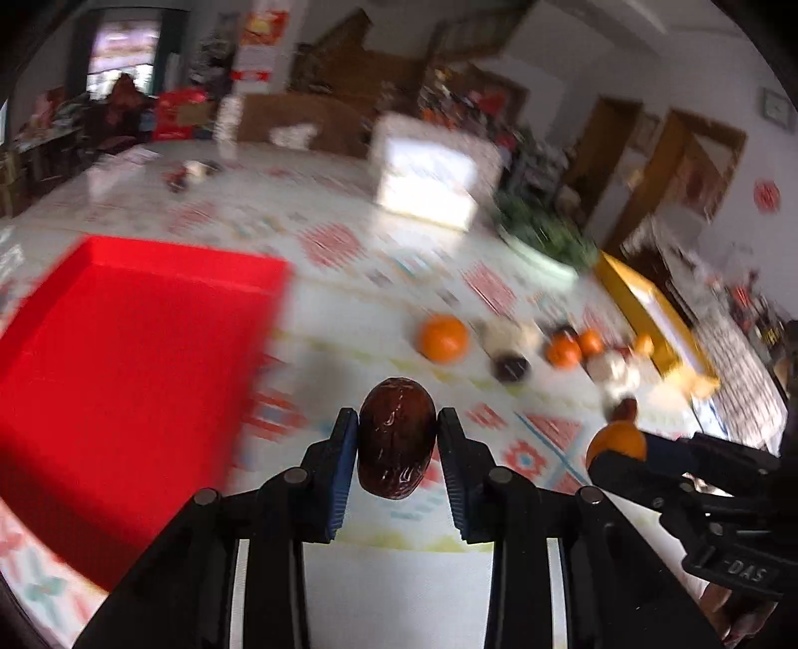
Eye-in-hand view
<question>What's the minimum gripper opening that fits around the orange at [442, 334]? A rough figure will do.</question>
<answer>Approximately 4 centimetres.</answer>
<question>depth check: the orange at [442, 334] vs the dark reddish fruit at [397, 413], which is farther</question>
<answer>The orange is farther.</answer>
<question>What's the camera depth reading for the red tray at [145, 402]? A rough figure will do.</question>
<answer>Around 13 centimetres.</answer>
